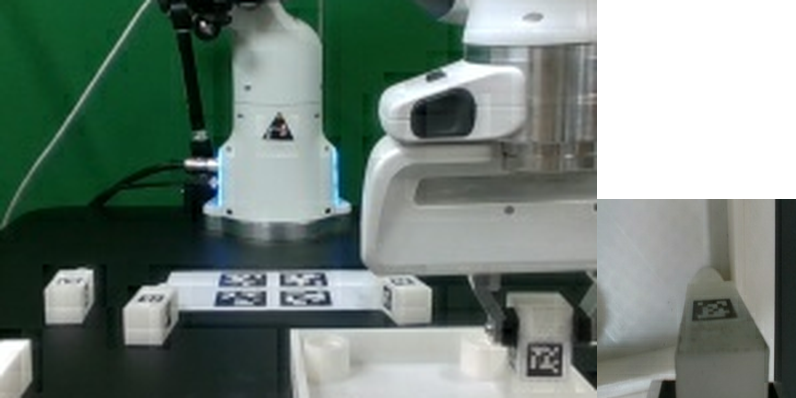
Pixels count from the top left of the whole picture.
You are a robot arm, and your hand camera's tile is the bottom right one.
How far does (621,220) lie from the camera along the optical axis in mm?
136

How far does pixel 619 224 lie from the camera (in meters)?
0.137

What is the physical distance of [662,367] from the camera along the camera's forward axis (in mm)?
133

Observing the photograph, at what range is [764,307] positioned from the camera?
12.0cm

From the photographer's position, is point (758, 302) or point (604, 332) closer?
point (758, 302)

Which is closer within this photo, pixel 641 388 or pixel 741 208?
pixel 741 208

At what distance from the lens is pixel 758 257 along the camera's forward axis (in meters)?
0.115

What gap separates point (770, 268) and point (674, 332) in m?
0.082

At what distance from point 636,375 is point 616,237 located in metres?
0.062

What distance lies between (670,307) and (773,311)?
81 millimetres

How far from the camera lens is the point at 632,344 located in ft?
0.496

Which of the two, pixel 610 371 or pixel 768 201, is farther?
pixel 610 371

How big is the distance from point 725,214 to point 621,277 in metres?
0.088

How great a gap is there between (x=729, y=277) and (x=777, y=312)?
0.048m

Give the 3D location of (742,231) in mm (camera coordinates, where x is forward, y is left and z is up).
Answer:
(112, -31, 25)

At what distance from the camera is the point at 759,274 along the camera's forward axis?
0.117m

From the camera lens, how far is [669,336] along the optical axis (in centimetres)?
15.0

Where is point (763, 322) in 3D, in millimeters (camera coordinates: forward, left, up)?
(122, -48, -10)

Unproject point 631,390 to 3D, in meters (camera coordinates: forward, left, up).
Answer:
(0.131, 0.048, -0.039)

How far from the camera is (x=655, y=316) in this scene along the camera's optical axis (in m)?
0.148
